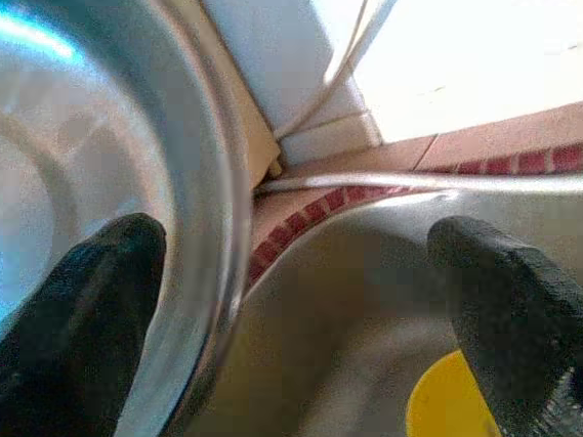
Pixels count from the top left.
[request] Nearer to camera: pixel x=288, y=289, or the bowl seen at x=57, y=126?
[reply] The bowl seen at x=57, y=126.
